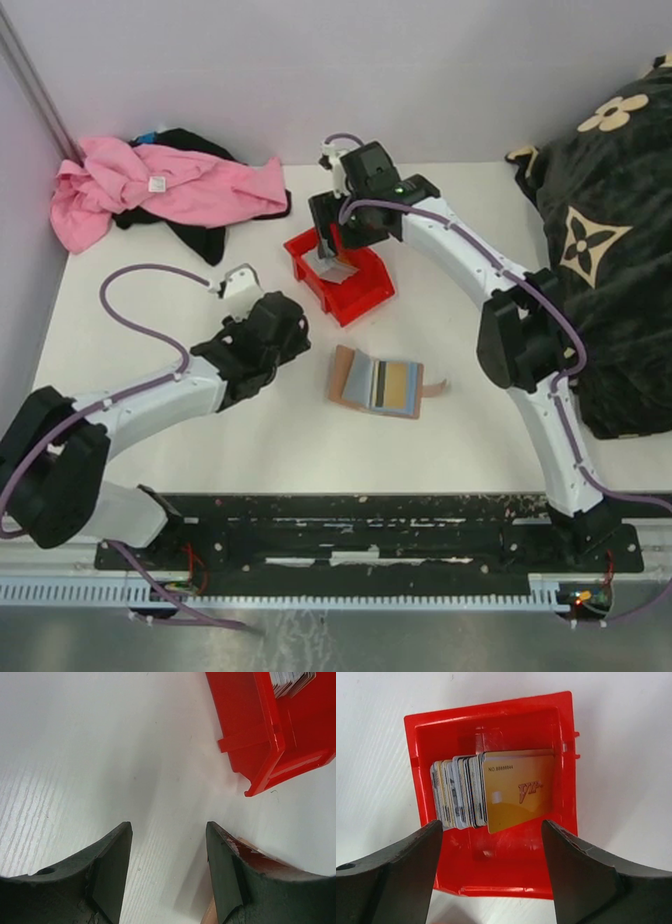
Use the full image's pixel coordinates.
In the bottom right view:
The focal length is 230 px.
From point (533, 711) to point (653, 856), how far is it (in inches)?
7.27

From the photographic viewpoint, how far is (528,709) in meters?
0.160

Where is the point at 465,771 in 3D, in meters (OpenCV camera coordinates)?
(-0.029, -0.021, 0.172)

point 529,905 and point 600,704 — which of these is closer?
point 600,704

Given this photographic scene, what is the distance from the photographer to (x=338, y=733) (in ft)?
0.859

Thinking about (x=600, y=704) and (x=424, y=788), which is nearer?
(x=424, y=788)

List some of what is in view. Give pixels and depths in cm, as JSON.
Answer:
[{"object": "red bin", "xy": [493, 871], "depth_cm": 24.1}, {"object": "credit cards", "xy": [481, 790], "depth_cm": 17.1}]

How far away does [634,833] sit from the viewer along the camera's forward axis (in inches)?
8.93

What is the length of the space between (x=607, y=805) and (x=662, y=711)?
9.3 centimetres

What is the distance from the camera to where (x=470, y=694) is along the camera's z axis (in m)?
0.228

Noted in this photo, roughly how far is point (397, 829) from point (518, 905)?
0.562 feet

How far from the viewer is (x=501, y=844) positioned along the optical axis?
0.250 metres

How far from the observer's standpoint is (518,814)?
0.189 m

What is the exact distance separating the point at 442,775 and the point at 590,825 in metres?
0.153

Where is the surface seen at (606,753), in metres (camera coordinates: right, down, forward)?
(0.096, -0.041, 0.217)

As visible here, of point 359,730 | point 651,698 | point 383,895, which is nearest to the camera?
point 383,895

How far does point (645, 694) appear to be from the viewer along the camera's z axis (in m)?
0.202

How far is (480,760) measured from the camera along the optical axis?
167mm
